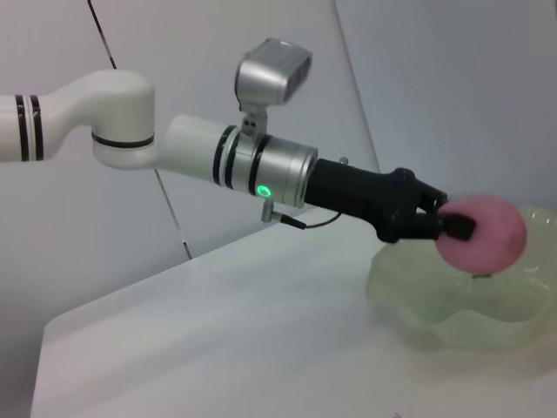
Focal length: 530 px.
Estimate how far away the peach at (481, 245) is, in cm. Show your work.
True size ≈ 6.4 cm
Edge pixels: (481, 195), (481, 274)
Apparent size = 274 − 195 = 79 px
Depth = focal length × true size ÷ apparent size = 530 × 6.4 ÷ 79 = 42.9 cm
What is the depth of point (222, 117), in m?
0.853
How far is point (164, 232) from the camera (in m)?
0.868
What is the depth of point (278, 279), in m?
0.696
